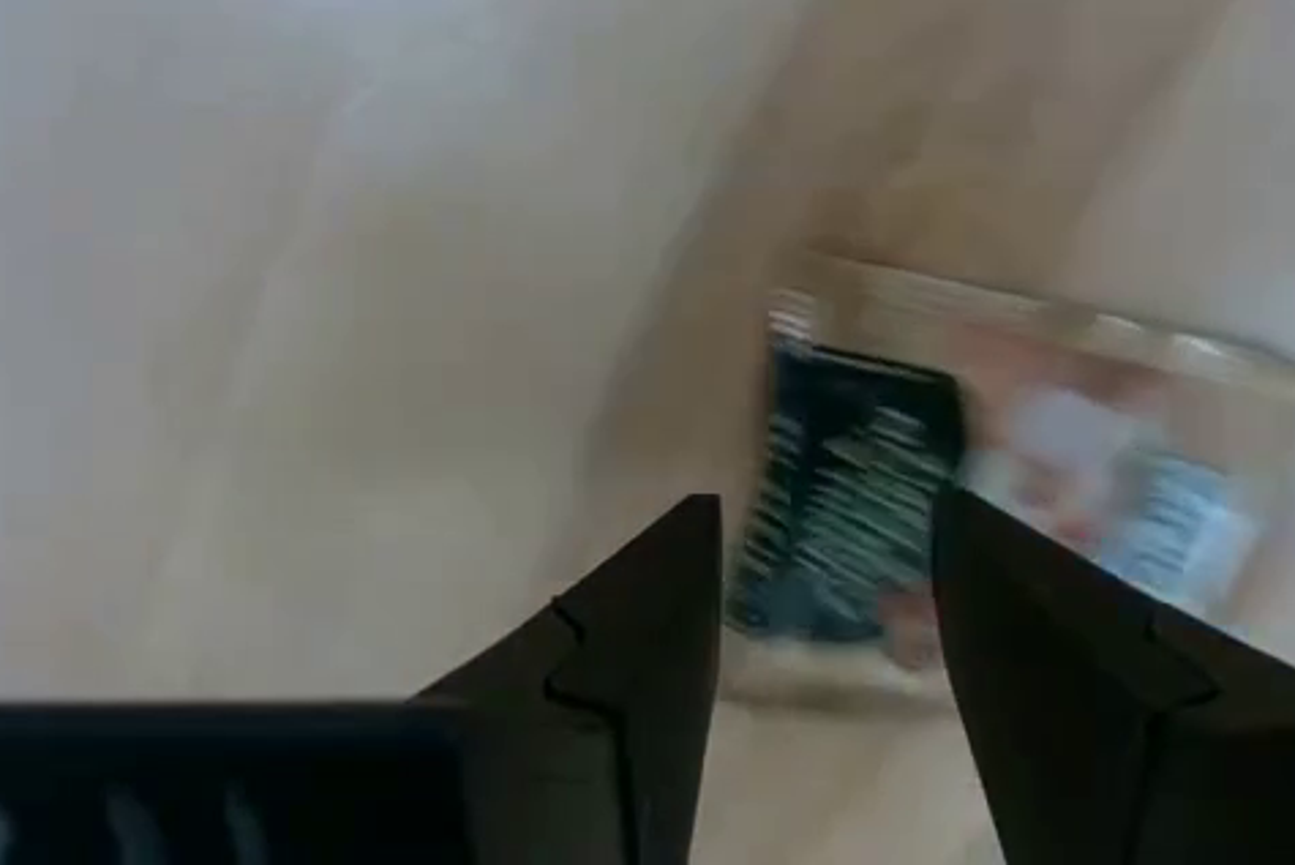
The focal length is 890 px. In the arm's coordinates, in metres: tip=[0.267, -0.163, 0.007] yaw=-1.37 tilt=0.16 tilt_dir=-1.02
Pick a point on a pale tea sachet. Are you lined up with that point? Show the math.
Pale tea sachet: at (1010, 481)
Spot straight below the gripper: (812, 493)
Offset right in the image ≈ 0.029 m
Offset up in the image ≈ -0.001 m
Image right, in the arm's axes = (cos(yaw), sin(yaw)) = (cos(-1.37), sin(-1.37)) = (0.199, -0.980)
Image up, in the arm's axes = (-sin(yaw), cos(yaw)) = (0.980, 0.199)
Move = offset right · image right + offset up · image up = 0.029 · (0.199, -0.980) + (-0.001) · (0.980, 0.199) = (0.005, -0.029) m
New position = tip + move = (0.267, -0.163) + (0.005, -0.029) = (0.272, -0.192) m
Distance to move = √(0.005² + (-0.029)²) = 0.029 m
Lined up (within 0.02 m)? 0.029 ≥ 0.02, so no
